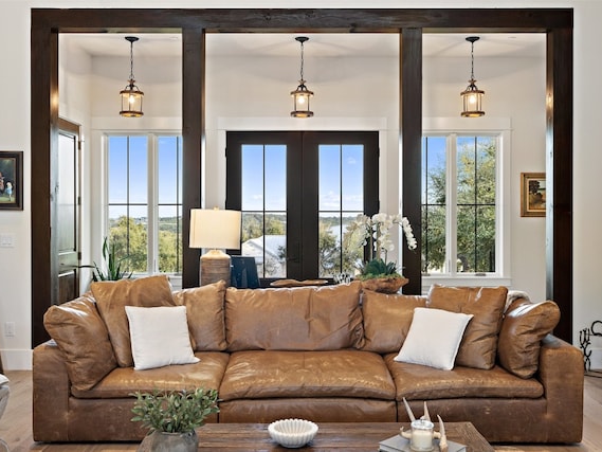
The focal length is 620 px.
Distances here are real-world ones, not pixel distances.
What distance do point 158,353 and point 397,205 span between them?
3.90 m

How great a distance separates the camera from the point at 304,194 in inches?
269

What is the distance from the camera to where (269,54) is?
6650 millimetres

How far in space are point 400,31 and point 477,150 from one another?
2299 mm

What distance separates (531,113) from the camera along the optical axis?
22.1 feet

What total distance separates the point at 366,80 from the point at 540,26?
6.92ft

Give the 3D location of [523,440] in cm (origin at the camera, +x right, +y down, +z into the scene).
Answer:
(118, 114, 328)

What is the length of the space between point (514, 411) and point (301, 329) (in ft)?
4.29

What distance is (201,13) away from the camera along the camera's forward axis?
502 cm

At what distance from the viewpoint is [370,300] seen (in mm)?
3963

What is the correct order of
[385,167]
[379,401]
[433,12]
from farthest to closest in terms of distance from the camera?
1. [385,167]
2. [433,12]
3. [379,401]

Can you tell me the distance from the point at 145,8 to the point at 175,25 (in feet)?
0.92

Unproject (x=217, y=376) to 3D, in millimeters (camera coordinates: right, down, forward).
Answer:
(-451, 810, 3319)

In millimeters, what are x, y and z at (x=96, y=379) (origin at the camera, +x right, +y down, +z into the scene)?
(-1072, 806, 3226)

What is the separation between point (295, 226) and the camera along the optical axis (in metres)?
6.83

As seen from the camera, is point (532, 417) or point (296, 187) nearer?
point (532, 417)

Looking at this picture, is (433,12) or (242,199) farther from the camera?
(242,199)

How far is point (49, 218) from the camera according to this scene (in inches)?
198

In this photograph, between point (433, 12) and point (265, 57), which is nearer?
point (433, 12)

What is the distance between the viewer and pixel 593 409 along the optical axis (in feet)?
13.3

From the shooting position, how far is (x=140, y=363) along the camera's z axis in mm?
3374

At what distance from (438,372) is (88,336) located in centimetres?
189

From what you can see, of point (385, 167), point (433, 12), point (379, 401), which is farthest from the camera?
point (385, 167)
